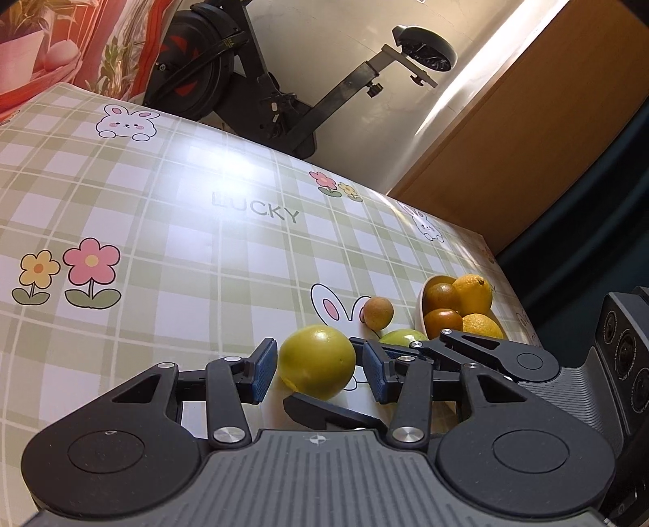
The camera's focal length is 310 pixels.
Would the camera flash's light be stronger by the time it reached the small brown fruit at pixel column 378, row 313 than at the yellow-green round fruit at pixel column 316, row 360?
no
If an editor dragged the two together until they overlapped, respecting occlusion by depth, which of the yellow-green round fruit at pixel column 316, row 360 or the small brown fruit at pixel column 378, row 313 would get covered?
the small brown fruit
